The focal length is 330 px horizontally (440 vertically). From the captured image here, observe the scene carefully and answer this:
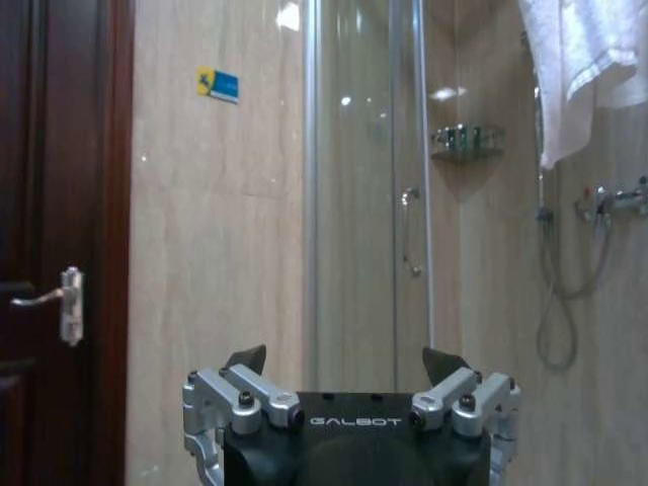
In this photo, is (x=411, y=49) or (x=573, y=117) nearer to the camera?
(x=573, y=117)

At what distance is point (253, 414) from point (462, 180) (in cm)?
159.4

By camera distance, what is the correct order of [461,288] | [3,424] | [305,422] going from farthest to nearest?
[461,288] → [3,424] → [305,422]

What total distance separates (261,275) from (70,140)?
55.5 centimetres

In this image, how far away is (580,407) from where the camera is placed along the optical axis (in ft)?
3.707

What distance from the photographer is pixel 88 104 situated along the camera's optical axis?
0.858 m

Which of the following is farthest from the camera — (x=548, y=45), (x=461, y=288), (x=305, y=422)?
(x=461, y=288)

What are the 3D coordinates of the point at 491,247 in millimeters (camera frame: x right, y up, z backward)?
(702, -9, -1419)

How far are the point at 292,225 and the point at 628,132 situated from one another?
1102 mm

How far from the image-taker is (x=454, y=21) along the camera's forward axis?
5.264 ft

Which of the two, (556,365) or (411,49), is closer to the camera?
(411,49)

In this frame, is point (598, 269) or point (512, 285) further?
point (512, 285)

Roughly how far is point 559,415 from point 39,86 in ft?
5.768

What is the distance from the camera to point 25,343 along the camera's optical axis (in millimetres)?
778

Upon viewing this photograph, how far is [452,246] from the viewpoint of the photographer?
150.4 centimetres

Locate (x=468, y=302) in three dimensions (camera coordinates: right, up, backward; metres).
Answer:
(0.634, -0.196, -1.496)

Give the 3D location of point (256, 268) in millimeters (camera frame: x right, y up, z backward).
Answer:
(-219, -54, -994)

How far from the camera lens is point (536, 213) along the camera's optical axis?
4.151 feet

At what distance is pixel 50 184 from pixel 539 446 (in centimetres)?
167.9

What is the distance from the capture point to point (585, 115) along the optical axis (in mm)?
567

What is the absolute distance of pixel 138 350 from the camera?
81.8 centimetres

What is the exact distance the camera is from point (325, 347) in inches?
40.35

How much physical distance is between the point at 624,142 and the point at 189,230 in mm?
1362
